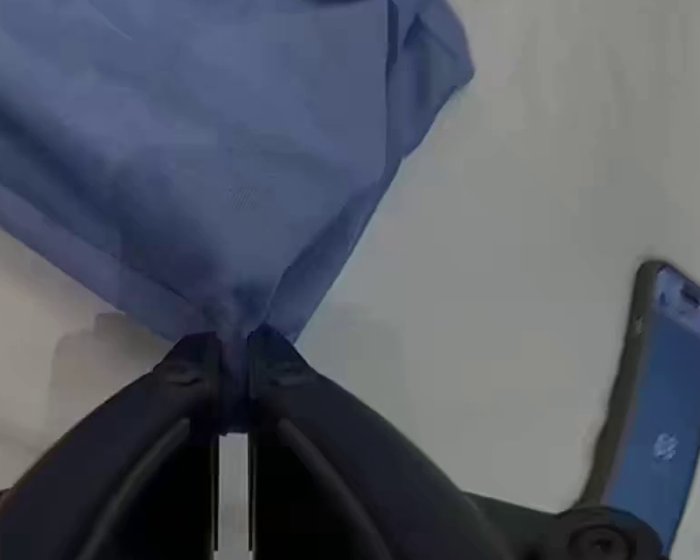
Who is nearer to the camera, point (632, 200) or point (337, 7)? point (337, 7)
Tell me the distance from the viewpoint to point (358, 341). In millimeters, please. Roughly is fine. around 165 millimetres
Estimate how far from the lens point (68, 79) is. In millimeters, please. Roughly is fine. around 115 millimetres
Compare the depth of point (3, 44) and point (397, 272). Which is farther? point (397, 272)
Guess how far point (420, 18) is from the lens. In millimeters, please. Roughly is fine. around 176 millimetres
